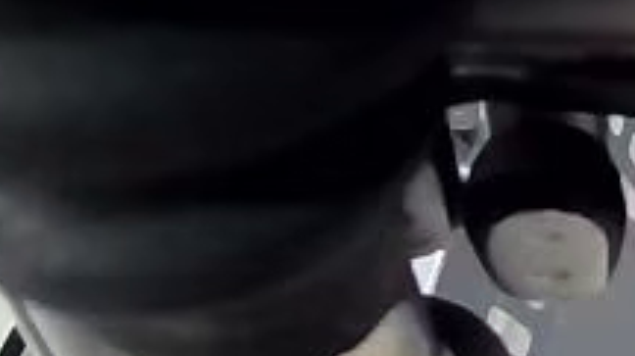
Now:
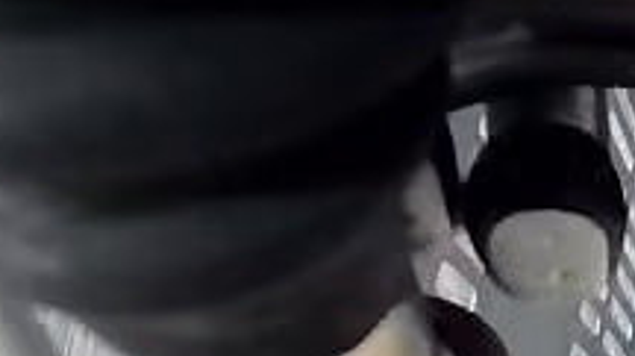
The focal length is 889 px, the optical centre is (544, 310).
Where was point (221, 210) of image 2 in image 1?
on the gripper
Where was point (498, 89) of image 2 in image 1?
on the gripper
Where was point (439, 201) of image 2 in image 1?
on the gripper
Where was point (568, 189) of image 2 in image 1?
on the gripper
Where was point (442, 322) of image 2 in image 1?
on the gripper
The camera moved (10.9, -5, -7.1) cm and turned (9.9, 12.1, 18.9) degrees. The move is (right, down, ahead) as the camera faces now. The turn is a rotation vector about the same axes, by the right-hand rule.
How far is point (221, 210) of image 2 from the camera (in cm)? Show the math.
Match in image 1: it moves with the camera, so can't triangulate
Depth ~ 6.1 cm
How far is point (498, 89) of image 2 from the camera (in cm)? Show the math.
Match in image 1: it moves with the camera, so can't triangulate
Depth ~ 9.3 cm
